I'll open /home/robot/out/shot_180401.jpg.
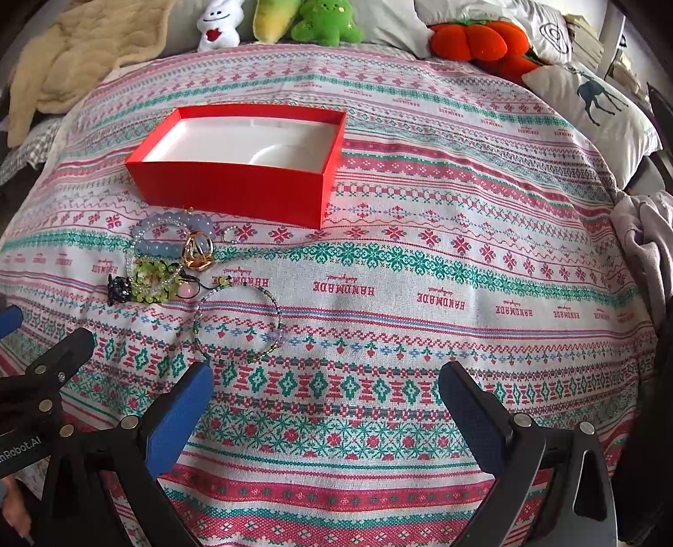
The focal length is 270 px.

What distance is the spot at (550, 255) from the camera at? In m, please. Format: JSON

{"answer_m": 0.219}

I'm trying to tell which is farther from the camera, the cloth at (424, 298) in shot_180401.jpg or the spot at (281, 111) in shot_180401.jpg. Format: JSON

{"answer": "spot at (281, 111) in shot_180401.jpg"}

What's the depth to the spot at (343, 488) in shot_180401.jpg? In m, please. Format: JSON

{"answer_m": 0.109}

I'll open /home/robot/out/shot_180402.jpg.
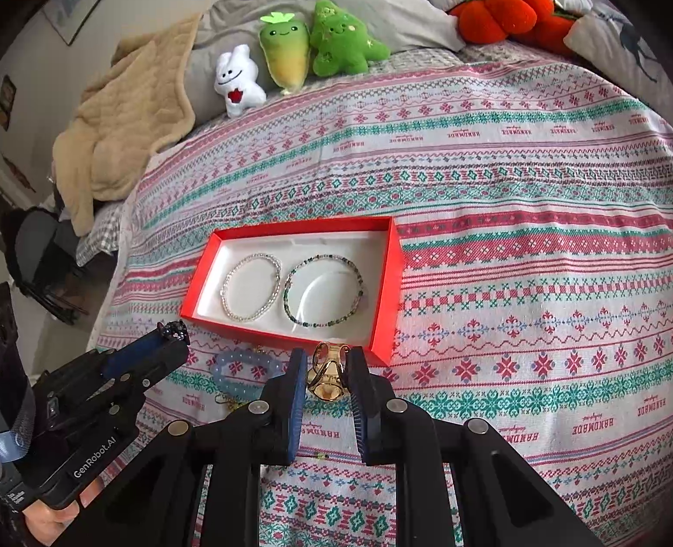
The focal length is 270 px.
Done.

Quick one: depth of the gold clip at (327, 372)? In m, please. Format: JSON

{"answer_m": 0.111}

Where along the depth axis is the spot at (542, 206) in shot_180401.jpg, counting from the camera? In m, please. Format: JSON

{"answer_m": 0.253}

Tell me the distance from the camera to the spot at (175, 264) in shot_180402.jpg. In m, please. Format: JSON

{"answer_m": 0.337}

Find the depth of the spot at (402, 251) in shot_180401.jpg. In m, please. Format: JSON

{"answer_m": 0.190}

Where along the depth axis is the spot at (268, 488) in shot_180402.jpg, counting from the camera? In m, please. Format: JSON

{"answer_m": 0.153}

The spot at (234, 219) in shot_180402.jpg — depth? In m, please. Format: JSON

{"answer_m": 0.321}

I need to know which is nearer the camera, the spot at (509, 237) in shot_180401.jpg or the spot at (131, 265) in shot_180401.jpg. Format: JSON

{"answer": "spot at (131, 265) in shot_180401.jpg"}

